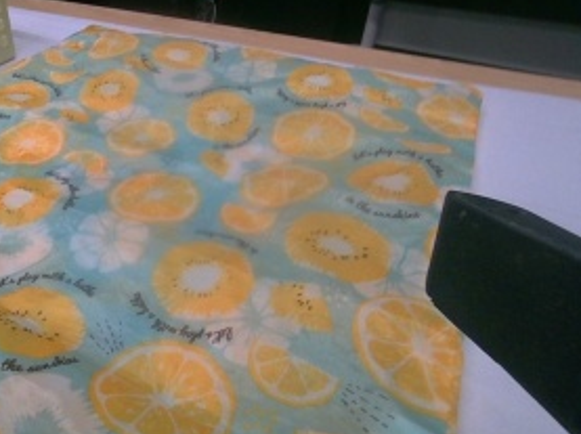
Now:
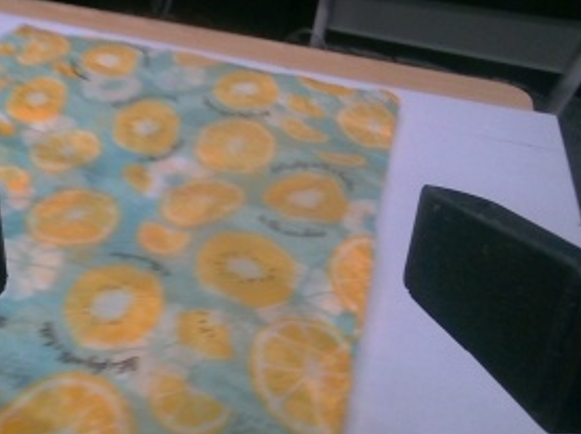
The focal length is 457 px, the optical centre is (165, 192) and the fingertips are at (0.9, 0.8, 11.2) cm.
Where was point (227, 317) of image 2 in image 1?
[325, 291]
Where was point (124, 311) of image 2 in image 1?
[215, 284]
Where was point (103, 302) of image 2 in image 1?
[193, 276]
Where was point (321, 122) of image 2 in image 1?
[401, 113]
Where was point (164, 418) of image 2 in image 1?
[266, 386]
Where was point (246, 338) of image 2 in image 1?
[347, 311]
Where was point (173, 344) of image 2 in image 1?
[269, 316]
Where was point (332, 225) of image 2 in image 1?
[424, 208]
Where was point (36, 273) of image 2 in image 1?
[123, 247]
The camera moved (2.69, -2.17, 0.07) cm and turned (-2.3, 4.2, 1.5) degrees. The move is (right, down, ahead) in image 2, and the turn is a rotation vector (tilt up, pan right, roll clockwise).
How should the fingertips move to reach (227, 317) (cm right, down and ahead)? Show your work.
Match in image 1: (325, 291)
Lens distortion: small
Corrected for the turn = (325, 291) rotated by (2.3, -4.2, -1.5) degrees = (289, 266)
Parallax in x = 289 - 227 = 62 px
Pixels from centre = 289 - 165 = 124 px
Depth = (focal length · move right - pixels from centre · move ahead) / parallax = (457 · 2.69 - 124 · 0.07) / 62 = (1229.33 - 8.68) / 62 = 1220.65 / 62 = 19.7 cm
Right of the camera = (x - centre x) · depth / focal length = (227 - 165) · 19.7 / 457 = 2.7 cm
Down from the camera = (y - centre y) · depth / focal length = (317 - 192) · 19.7 / 457 = 5.4 cm
Offset = (right, down, depth) - fingertips = (2.7, 5.4, 19.7) - (0.9, 0.8, 11.2) = (1.8, 4.6, 8.5) cm
Between the fingers? no
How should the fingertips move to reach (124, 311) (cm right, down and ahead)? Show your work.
Match in image 1: (215, 284)
Lens distortion: small
Corrected for the turn = (215, 284) rotated by (2.3, -4.2, -1.5) degrees = (183, 264)
Parallax in x = 183 - 124 = 59 px
Pixels from centre = 183 - 165 = 18 px
Depth = (focal length · move right - pixels from centre · move ahead) / parallax = (457 · 2.69 - 18 · 0.07) / 59 = (1229.33 - 1.26) / 59 = 1228.07 / 59 = 20.8 cm
Right of the camera = (x - centre x) · depth / focal length = (124 - 165) · 20.8 / 457 = -1.9 cm
Down from the camera = (y - centre y) · depth / focal length = (311 - 192) · 20.8 / 457 = 5.4 cm
Offset = (right, down, depth) - fingertips = (-1.9, 5.4, 20.8) - (0.9, 0.8, 11.2) = (-2.8, 4.6, 9.6) cm
Between the fingers? no
